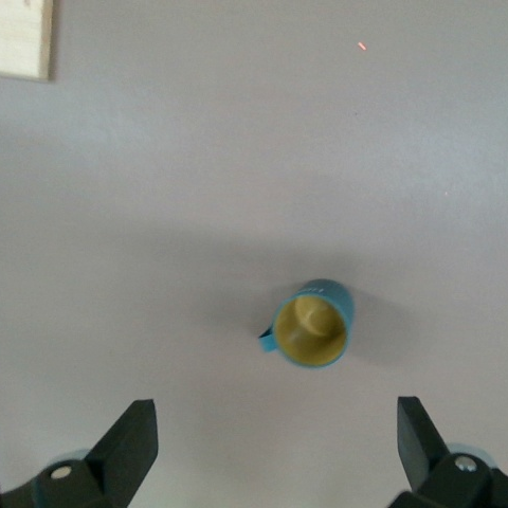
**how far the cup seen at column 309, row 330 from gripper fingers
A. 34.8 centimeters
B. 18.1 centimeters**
A

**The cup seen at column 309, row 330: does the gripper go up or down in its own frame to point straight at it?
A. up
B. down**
B

